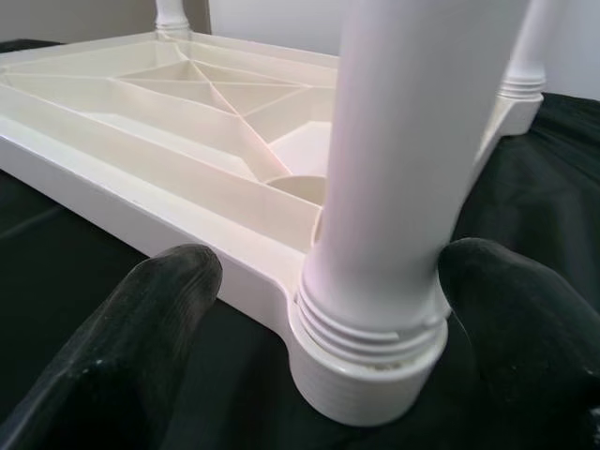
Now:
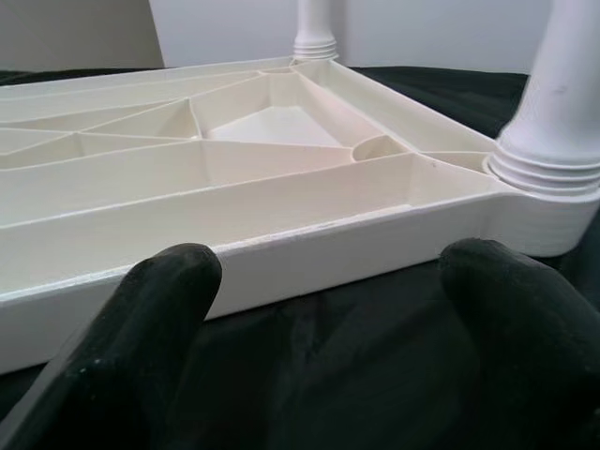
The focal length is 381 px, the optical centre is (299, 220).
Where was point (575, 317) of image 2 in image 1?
on the gripper
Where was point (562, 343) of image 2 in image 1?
on the gripper
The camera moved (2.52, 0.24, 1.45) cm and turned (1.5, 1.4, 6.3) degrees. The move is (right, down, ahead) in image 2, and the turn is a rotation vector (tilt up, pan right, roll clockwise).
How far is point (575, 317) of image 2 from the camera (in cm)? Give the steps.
In image 1: it moves with the camera, so can't triangulate
Estimated depth ≈ 6.3 cm
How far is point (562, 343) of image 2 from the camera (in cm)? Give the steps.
In image 1: it moves with the camera, so can't triangulate
Estimated depth ≈ 6.1 cm
